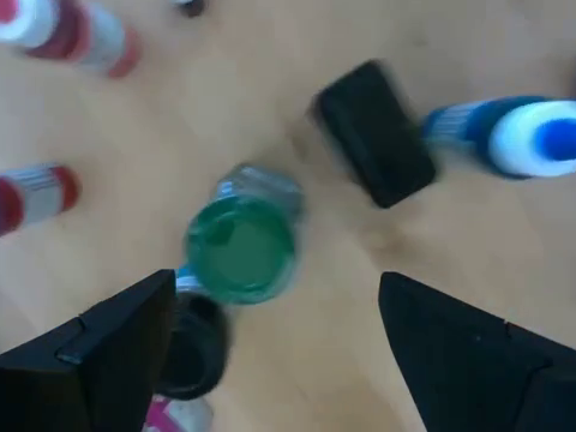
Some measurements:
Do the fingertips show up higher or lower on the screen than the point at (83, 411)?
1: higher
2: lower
1
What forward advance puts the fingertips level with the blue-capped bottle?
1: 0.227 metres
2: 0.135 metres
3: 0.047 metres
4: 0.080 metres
3
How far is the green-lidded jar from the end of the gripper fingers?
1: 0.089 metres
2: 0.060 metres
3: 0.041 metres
3
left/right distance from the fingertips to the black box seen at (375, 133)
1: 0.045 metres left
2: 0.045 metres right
2
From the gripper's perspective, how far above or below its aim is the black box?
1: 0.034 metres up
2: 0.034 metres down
1
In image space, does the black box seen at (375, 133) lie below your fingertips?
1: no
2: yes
1
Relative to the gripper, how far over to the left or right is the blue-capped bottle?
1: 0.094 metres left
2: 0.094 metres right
2
